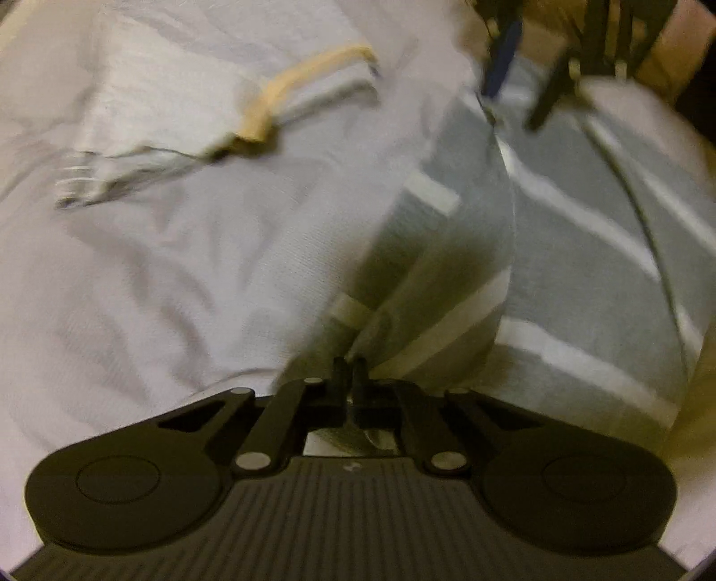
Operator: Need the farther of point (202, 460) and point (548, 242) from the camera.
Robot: Point (548, 242).
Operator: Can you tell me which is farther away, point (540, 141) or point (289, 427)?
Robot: Point (540, 141).
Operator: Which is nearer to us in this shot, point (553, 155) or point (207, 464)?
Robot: Point (207, 464).
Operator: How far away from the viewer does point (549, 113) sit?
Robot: 0.181 metres.
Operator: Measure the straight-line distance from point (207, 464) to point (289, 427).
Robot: 0.024 metres.
